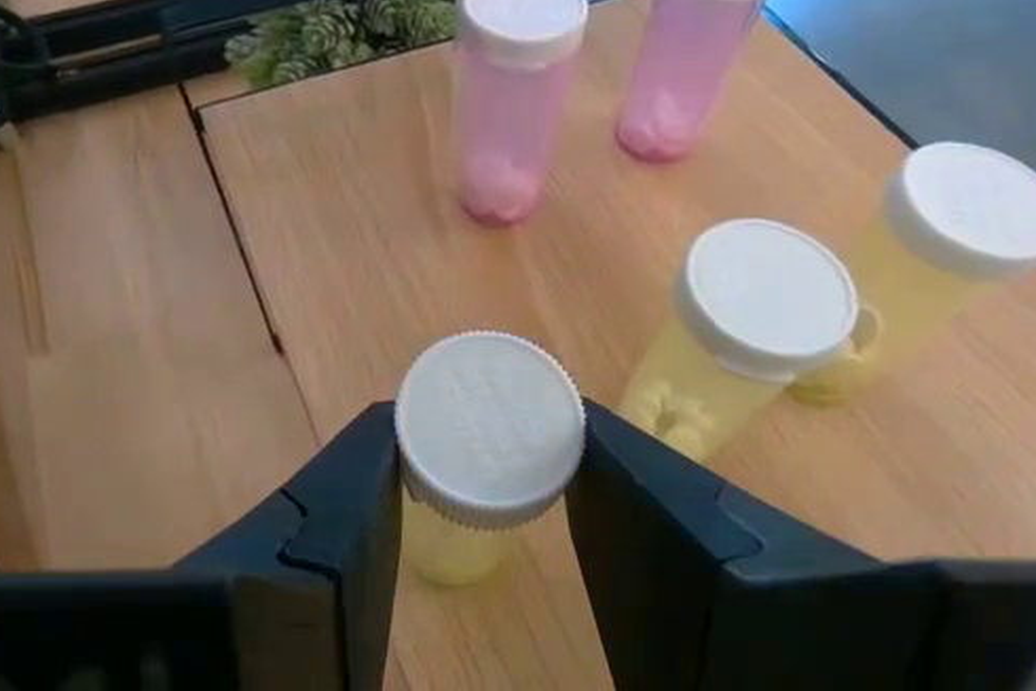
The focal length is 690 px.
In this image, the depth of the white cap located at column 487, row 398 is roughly 10 cm.
